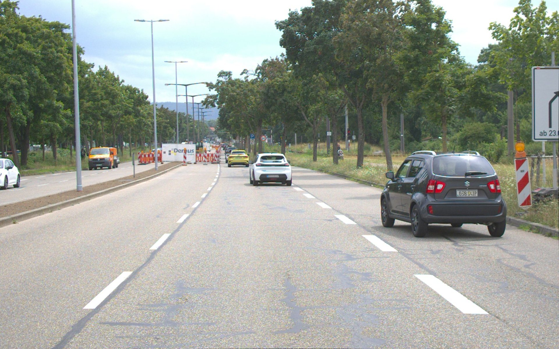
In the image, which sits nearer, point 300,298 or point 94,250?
point 300,298

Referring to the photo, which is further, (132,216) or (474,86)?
(474,86)

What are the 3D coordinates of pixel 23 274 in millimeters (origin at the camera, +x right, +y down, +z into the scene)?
(-3206, 1301, 12578)

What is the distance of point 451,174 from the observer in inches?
684

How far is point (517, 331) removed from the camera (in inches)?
355

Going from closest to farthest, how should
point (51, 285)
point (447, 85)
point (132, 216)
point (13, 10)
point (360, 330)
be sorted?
1. point (360, 330)
2. point (51, 285)
3. point (132, 216)
4. point (447, 85)
5. point (13, 10)

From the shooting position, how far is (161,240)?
17.4 m

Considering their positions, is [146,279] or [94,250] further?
[94,250]

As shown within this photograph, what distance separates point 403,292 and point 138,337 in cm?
386

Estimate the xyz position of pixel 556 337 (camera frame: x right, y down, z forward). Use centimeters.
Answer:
(241, 143, 865)

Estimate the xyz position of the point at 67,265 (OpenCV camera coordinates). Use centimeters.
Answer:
(-284, 128, 1349)

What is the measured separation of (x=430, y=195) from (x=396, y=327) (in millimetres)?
8461

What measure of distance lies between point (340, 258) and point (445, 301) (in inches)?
162

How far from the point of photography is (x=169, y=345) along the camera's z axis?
8.21m

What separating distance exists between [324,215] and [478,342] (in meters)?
15.6

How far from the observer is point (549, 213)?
20877mm

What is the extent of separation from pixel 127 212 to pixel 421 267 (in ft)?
40.6

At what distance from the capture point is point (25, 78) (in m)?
69.4

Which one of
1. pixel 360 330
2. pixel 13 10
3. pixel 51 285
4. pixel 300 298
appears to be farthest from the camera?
pixel 13 10

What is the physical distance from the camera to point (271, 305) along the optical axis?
1023 cm

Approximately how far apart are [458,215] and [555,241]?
78.1 inches

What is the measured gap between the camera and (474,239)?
58.8ft

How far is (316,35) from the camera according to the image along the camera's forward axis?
60.8 metres
